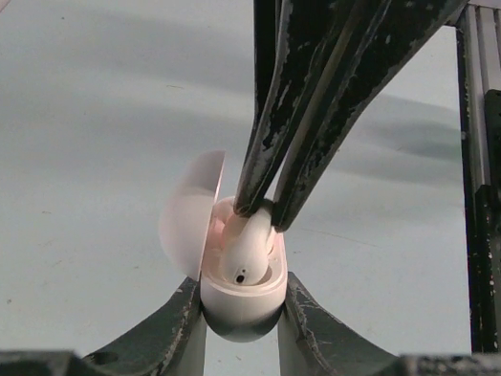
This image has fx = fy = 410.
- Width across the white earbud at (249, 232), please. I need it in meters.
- The physical width of the white earbud at (249, 232) comes out to 0.014 meters.
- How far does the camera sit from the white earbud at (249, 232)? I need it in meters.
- Along the camera's viewing axis, the white earbud at (249, 232) is 0.111 meters out.
